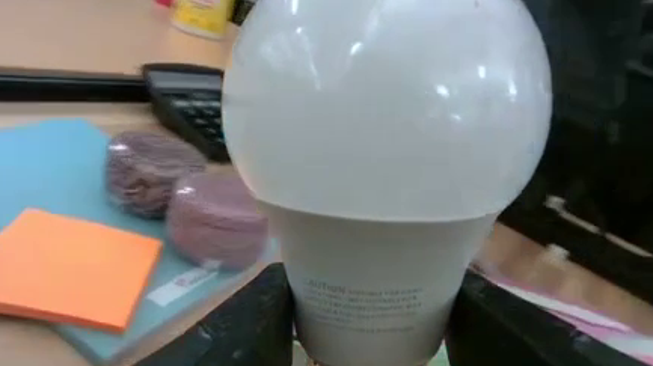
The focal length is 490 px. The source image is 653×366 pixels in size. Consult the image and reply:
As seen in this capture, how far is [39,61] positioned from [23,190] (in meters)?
0.309

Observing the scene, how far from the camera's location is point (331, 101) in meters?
0.066

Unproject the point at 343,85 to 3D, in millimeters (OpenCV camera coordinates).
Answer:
(2, -13, 65)

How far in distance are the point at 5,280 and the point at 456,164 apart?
22.1cm

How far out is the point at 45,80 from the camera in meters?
0.453

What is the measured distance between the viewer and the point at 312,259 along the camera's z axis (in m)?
0.079

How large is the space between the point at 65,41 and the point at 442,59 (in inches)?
27.66

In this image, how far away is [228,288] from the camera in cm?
27.4

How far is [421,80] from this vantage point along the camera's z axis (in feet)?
0.211

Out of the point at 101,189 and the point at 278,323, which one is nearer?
the point at 278,323

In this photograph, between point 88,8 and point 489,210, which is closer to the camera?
point 489,210

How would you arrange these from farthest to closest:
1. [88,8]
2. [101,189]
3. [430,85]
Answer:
[88,8] → [101,189] → [430,85]

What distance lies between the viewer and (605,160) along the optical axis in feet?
1.707

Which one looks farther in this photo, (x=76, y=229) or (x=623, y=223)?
(x=623, y=223)

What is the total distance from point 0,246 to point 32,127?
0.171 metres

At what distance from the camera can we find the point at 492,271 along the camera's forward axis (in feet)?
1.420

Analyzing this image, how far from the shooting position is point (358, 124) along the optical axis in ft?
0.216

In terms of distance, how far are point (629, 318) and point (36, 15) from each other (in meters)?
0.844

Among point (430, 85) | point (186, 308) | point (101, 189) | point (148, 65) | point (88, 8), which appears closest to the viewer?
point (430, 85)

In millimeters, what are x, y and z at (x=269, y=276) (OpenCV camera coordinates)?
(-11, 19, 96)

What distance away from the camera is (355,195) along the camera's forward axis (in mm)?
69

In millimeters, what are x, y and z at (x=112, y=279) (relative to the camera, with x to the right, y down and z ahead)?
(-106, 48, 236)

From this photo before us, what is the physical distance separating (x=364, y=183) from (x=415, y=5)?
24 millimetres
